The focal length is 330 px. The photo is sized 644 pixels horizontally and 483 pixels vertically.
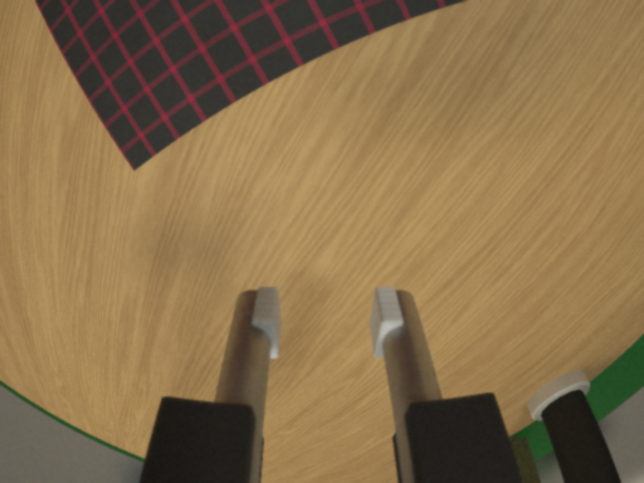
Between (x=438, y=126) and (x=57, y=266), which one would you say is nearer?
(x=438, y=126)

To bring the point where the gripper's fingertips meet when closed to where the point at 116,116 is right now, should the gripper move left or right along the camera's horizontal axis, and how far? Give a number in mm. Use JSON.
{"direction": "left", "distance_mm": 120}

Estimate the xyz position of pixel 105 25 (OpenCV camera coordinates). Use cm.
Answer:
(-11.8, -11.8, 12.3)

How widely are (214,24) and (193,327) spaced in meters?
0.218

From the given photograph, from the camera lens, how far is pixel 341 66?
143 mm

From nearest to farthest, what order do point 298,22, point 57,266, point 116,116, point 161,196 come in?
point 298,22
point 116,116
point 161,196
point 57,266

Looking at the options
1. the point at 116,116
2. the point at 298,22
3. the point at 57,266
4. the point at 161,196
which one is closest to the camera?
the point at 298,22

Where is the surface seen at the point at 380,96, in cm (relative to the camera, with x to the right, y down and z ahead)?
(2.9, -7.3, 15.1)

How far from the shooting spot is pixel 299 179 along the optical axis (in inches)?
6.97

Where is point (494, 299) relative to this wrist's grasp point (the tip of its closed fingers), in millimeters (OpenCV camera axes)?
(132, 23, 114)

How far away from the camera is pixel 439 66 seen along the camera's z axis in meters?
0.141

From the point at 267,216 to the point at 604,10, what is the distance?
250 millimetres

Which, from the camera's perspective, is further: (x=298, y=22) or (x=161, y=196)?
(x=161, y=196)

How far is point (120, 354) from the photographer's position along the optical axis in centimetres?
27.7

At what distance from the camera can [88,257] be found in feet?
0.688

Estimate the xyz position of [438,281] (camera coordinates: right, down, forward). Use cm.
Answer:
(8.1, 2.7, 21.6)

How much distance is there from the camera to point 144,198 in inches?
7.21

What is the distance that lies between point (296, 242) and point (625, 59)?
0.253 m

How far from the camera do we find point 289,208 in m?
0.187

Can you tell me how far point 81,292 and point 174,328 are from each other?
0.308 feet

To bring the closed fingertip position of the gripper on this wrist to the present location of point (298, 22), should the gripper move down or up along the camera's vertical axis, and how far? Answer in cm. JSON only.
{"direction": "up", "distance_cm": 12.6}

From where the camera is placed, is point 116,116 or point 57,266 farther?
point 57,266

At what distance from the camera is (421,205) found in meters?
0.185

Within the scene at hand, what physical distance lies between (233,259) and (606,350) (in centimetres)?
43.7

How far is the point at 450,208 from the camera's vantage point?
0.185 metres

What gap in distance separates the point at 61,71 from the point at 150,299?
17.9cm

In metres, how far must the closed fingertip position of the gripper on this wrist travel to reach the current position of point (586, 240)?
0.221
